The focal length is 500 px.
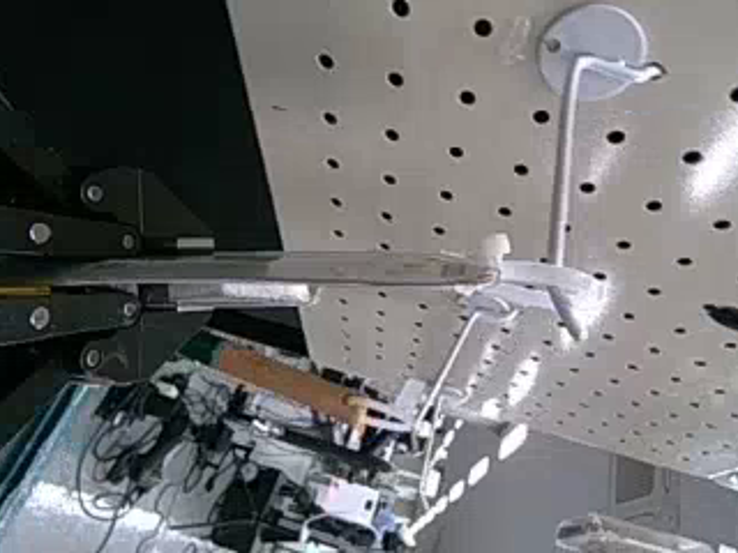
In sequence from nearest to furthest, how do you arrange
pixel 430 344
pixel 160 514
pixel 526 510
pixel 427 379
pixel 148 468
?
pixel 430 344 < pixel 427 379 < pixel 148 468 < pixel 160 514 < pixel 526 510

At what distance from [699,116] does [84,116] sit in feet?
1.197

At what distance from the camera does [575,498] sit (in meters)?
3.320

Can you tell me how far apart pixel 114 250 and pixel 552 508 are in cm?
390.6

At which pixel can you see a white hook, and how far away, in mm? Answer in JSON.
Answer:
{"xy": [561, 173], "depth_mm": 134}

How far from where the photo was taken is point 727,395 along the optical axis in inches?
12.05

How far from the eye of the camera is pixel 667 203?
19.7cm

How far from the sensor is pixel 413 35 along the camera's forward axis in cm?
17.6

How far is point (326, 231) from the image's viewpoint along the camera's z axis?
11.83 inches

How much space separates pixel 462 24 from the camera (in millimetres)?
166

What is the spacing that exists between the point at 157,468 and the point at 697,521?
2.970 m

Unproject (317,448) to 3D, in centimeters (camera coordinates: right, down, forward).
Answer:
(-4.3, 14.7, 43.2)

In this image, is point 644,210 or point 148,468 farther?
point 148,468

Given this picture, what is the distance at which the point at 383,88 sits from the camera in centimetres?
20.0

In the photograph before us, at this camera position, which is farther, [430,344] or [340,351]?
[340,351]

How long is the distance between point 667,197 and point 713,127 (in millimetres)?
37

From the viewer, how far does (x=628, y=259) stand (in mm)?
233

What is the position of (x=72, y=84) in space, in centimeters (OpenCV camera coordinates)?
(-18.5, -12.1, 32.8)
